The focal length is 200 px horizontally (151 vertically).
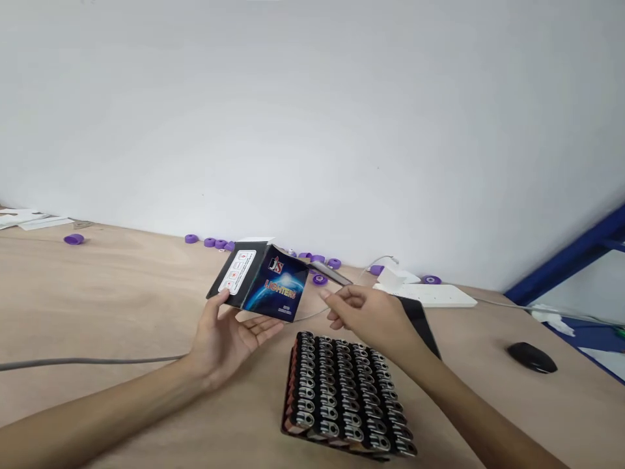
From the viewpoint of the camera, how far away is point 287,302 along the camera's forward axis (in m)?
0.309

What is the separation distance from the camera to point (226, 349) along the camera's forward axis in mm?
238

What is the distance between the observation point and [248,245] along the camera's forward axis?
11.87 inches

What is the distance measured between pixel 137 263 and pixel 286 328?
445 millimetres

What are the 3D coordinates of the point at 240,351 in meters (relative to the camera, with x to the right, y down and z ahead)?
(-0.094, 0.201, 0.248)

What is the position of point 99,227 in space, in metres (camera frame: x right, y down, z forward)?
(-0.767, -0.032, 0.575)

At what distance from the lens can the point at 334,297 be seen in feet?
0.893

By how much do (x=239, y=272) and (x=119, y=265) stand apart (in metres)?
0.435

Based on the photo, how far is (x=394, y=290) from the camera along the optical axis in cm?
55.2

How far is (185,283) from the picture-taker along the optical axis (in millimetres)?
436

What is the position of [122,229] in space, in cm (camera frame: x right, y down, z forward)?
(-68.8, -2.3, 59.7)

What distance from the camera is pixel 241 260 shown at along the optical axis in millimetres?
291

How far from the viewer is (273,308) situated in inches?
10.99

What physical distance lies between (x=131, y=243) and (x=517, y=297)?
3.805ft

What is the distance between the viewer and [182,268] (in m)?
0.482

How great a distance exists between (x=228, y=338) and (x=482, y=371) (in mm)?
430

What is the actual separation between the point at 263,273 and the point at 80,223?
32.95 inches
